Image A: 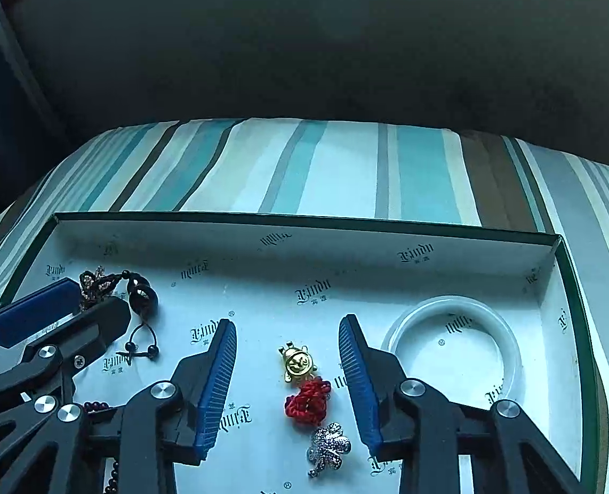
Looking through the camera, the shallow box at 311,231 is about 160 mm away.
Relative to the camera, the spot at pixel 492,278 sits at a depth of 151 mm.
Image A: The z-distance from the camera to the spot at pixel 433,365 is 135 mm.
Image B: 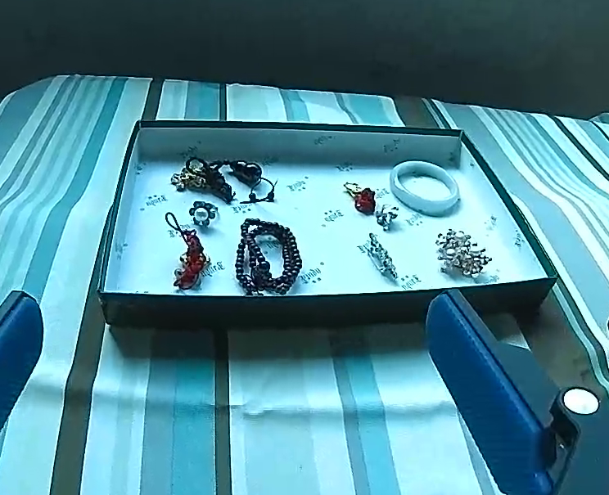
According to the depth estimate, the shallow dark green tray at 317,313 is 330 mm from the camera.
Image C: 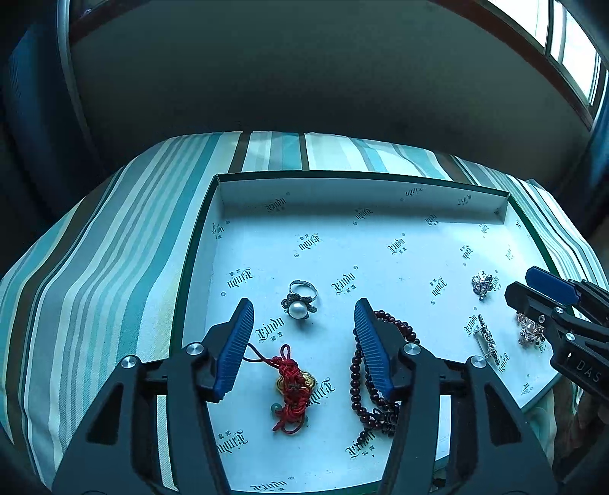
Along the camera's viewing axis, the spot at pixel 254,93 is 448 mm out.
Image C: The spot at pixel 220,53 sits 360 mm from the camera.
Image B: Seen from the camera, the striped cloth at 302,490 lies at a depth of 258 mm.
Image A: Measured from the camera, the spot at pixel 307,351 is 146 mm away.
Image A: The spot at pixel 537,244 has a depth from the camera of 132 mm.
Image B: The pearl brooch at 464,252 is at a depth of 393 mm.
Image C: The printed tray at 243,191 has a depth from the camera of 184 mm.
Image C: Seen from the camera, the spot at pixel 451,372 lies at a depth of 64 mm.
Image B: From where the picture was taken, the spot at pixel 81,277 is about 342 mm away.
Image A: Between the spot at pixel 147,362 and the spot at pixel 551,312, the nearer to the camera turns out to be the spot at pixel 551,312.
